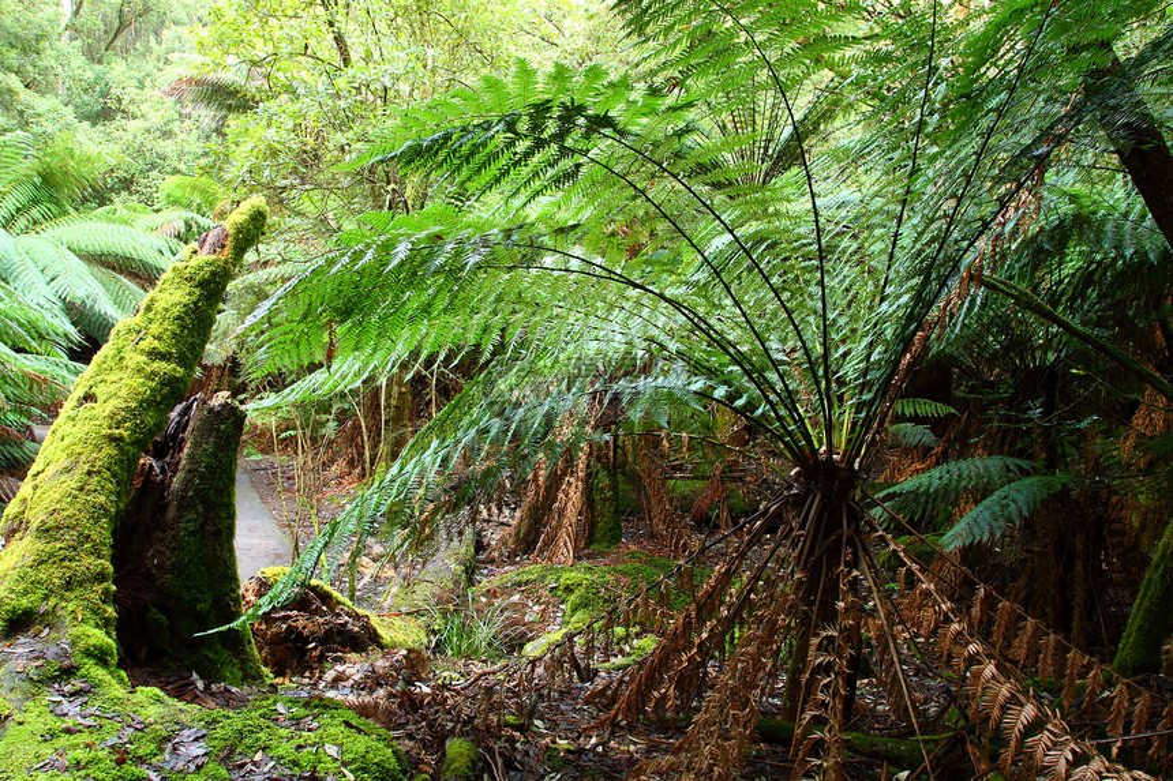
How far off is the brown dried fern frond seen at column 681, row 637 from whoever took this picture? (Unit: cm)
~237.4 cm
